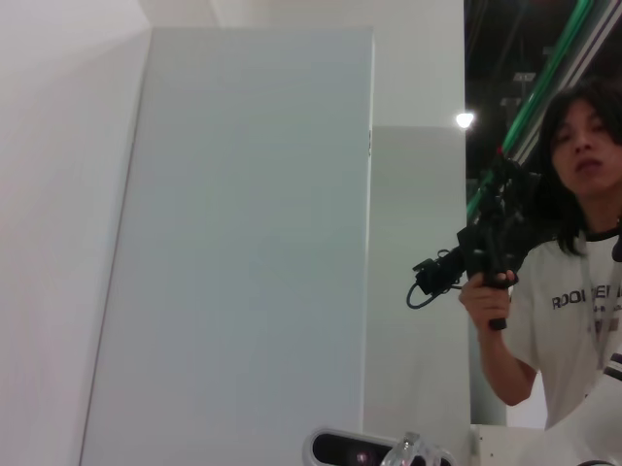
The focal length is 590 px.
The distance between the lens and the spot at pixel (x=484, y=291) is 93.5 centimeters.
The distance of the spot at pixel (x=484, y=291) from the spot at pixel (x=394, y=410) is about 100.6 centimeters.
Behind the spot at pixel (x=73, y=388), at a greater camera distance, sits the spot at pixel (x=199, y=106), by 16.2 centimeters.
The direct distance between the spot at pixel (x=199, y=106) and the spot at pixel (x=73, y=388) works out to 47.7 centimeters.
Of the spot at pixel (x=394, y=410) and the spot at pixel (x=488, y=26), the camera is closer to the spot at pixel (x=394, y=410).
